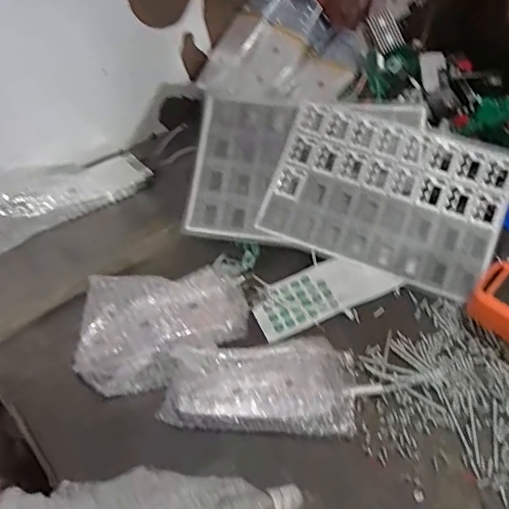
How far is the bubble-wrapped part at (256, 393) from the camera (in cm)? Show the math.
Opposite edges: (167, 387), (353, 387)
True size ≈ 16.6 cm
Apparent size = 353 - 167 = 186 px
Focal length ≈ 490 px
Distance from the camera = focal length × true size / apparent size = 490 × 16.6 / 186 = 43.7 cm
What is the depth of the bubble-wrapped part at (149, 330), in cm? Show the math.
Opposite edges: (79, 332), (247, 332)
True size ≈ 16.0 cm
Apparent size = 247 - 79 = 168 px
Distance from the camera = focal length × true size / apparent size = 490 × 16.0 / 168 = 46.7 cm
